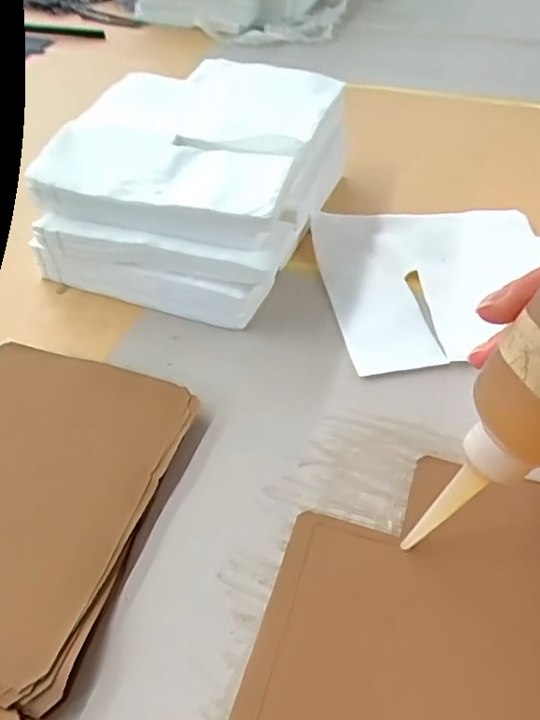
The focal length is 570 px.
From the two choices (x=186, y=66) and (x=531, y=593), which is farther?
(x=186, y=66)

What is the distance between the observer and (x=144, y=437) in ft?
1.06

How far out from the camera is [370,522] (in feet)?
0.98

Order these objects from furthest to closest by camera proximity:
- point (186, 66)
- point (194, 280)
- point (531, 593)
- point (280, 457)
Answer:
point (186, 66), point (194, 280), point (280, 457), point (531, 593)

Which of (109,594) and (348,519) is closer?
(109,594)

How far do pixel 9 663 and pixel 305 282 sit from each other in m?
0.30

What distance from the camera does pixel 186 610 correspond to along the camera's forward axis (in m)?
0.27

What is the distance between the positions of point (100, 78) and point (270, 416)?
643mm

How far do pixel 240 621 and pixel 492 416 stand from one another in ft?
0.48

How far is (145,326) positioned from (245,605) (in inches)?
8.26

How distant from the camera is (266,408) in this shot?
1.159 ft

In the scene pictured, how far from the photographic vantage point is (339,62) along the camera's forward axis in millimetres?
801

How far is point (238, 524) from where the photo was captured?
0.30 m

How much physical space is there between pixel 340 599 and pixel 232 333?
19.1 cm

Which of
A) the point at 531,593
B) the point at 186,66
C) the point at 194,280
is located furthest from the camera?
the point at 186,66

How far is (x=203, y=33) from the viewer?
0.79 meters

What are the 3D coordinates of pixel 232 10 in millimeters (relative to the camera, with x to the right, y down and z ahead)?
(-52, -482, 786)

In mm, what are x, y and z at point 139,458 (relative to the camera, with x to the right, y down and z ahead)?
(-72, 55, 315)

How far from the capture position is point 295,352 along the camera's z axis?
15.14 inches

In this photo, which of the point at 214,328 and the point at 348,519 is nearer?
the point at 348,519

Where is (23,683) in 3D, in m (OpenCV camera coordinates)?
(-0.102, 0.134, 0.235)

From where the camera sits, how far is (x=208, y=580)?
0.28 metres

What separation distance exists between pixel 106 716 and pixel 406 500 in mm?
174
